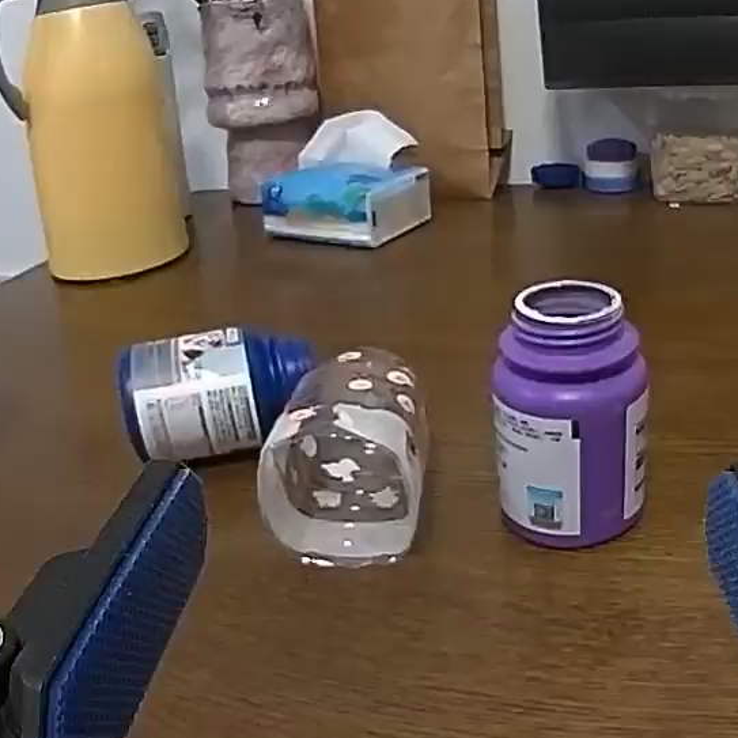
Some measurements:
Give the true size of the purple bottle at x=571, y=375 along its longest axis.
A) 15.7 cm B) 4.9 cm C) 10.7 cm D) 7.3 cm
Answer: C)
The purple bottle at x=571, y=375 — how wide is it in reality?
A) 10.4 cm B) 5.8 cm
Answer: B)
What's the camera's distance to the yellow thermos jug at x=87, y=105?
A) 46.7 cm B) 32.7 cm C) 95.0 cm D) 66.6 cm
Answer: D)
